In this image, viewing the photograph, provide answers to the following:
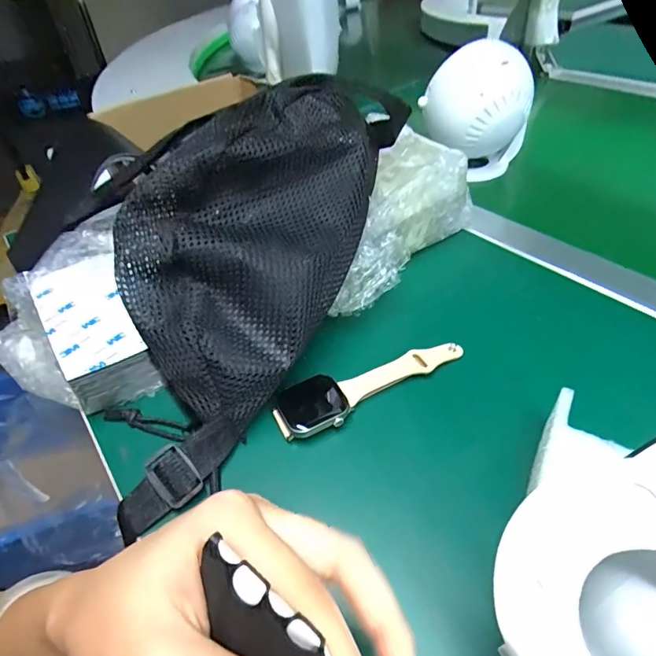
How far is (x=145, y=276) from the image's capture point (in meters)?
0.243

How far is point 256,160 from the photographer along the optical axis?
0.895ft

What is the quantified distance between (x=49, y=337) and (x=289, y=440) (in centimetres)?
17.4

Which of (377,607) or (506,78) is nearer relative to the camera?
(377,607)

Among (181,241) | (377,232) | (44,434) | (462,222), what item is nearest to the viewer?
(181,241)

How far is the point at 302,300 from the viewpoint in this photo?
0.874 ft

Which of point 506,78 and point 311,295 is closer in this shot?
point 311,295

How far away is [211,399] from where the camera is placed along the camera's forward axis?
0.250 meters

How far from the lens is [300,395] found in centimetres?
28.2

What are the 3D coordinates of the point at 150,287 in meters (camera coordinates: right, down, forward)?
(-0.098, -0.022, 0.243)

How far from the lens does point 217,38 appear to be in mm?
1107

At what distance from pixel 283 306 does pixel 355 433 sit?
0.091m

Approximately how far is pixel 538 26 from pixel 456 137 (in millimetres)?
430

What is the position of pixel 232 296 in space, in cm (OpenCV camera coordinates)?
(-5.5, -1.8, 25.4)

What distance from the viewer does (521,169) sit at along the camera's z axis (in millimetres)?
878

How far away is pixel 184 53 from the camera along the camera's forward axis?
3.381 ft

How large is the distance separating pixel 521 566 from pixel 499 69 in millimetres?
447

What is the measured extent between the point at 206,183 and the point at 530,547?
0.793 ft

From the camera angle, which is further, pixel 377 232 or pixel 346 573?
pixel 377 232

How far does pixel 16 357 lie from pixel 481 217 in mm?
406

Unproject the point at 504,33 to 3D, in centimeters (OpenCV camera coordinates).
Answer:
(30.2, -50.4, 75.5)

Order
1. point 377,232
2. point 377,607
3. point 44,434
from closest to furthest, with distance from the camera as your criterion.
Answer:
1. point 377,607
2. point 377,232
3. point 44,434

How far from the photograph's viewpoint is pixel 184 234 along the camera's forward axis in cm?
23.5
